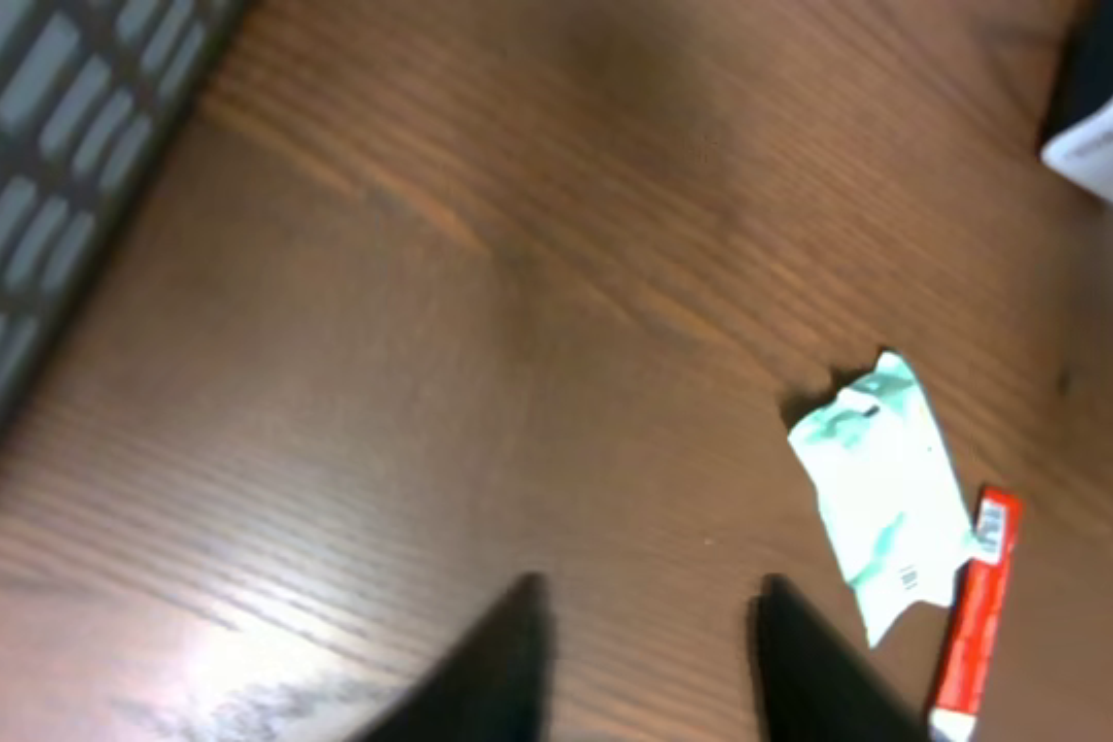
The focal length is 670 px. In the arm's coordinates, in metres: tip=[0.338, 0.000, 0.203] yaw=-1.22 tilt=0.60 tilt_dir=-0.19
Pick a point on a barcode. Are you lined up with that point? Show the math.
Barcode: at (994, 512)
Where the gripper would land, going straight down: (476, 470)
Gap right in the image ≈ 0.294 m
Gap up in the image ≈ -0.030 m
Image right, in the arm's axes = (cos(yaw), sin(yaw)) = (cos(-1.22), sin(-1.22)) = (0.344, -0.939)
Image up, in the arm's axes = (-sin(yaw), cos(yaw)) = (0.939, 0.344)
Move = gap right × image right + gap up × image up = 0.294 × (0.344, -0.939) + (-0.030) × (0.939, 0.344) = (0.073, -0.286) m
New position = tip + move = (0.338, 0.000) + (0.073, -0.286) = (0.411, -0.286) m
Distance to move = √(0.073² + (-0.286)²) = 0.295 m
Lined up (within 0.02 m)? 0.295 ≥ 0.02, so no
